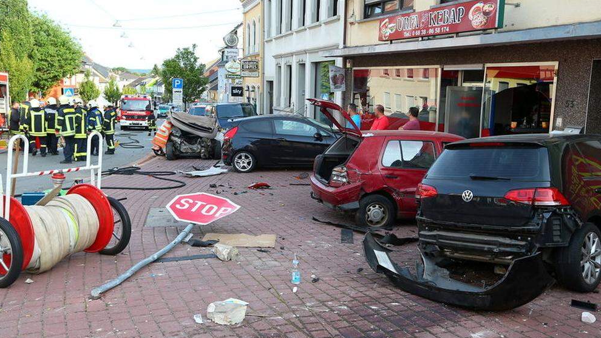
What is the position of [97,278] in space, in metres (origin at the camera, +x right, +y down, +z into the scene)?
(-2.09, 1.12, 5.52)

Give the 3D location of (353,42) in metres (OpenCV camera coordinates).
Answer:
(1.86, -4.43, 18.10)

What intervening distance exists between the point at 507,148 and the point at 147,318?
3.75 m

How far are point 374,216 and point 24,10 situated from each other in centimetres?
6410

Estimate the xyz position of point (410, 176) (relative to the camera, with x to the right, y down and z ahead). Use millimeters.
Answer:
(1647, 109, 7760)

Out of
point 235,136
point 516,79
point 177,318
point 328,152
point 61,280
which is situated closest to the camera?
point 177,318

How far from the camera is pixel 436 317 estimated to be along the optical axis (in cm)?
450

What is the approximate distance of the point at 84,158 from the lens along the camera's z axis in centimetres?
1646

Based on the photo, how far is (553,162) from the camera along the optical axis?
16.0ft

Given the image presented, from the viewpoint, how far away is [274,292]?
5.10 m

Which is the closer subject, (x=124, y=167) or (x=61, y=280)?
(x=61, y=280)

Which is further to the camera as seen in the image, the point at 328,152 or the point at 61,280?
the point at 328,152

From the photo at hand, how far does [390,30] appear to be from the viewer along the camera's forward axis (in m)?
14.3

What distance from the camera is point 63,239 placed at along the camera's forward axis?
546 centimetres

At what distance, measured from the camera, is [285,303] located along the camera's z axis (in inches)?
191

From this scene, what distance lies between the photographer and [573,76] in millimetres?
9693

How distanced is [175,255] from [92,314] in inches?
69.1

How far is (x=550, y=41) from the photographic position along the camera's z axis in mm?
9984

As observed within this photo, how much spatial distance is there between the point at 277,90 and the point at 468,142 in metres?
23.5

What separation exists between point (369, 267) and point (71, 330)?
3.11 m

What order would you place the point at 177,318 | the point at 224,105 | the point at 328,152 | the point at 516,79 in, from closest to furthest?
the point at 177,318, the point at 328,152, the point at 516,79, the point at 224,105

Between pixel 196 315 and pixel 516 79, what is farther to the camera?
pixel 516 79

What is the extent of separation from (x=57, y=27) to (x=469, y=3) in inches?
2420
